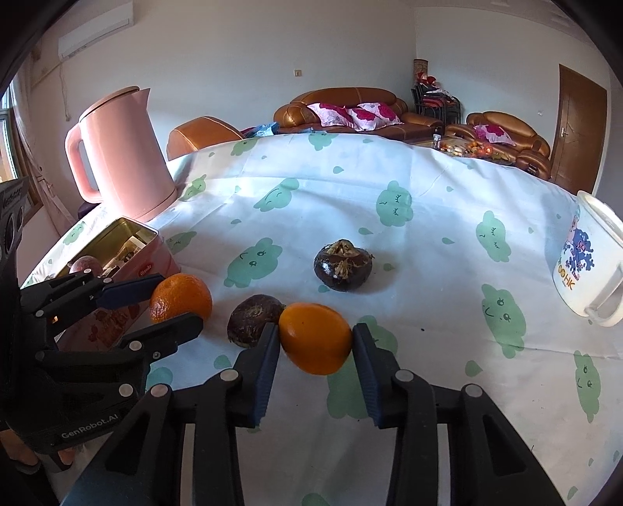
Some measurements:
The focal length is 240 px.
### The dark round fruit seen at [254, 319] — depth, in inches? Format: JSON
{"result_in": 5}

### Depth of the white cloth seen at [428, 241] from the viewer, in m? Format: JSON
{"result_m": 0.21}

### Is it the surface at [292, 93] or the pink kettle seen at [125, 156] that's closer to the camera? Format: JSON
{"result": "pink kettle seen at [125, 156]"}

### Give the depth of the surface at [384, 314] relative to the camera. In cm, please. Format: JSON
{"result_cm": 16}

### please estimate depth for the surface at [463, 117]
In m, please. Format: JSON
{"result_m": 2.77}

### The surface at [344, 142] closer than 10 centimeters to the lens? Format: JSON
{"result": false}

